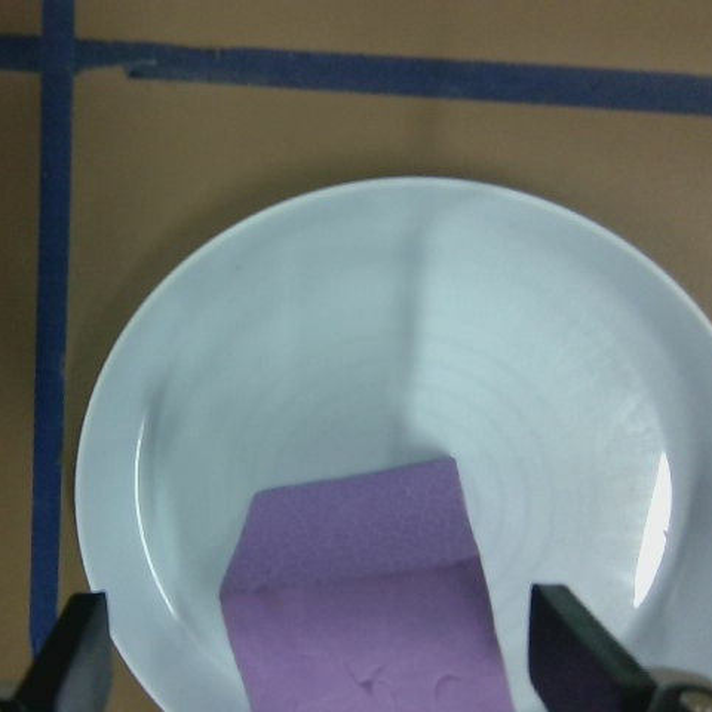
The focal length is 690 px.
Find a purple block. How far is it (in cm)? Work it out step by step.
Location: (364, 595)
Opposite edges: (227, 630), (485, 583)
Apparent span = √((485 − 227)² + (630 − 583)²) = 262 px
Physical span ≈ 5.9 cm
Distance = focal length × physical span ÷ apparent span = 690 × 5.9 ÷ 262 = 15.5 cm
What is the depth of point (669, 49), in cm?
17.5
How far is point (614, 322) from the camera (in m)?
0.184
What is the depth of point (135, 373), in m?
0.202
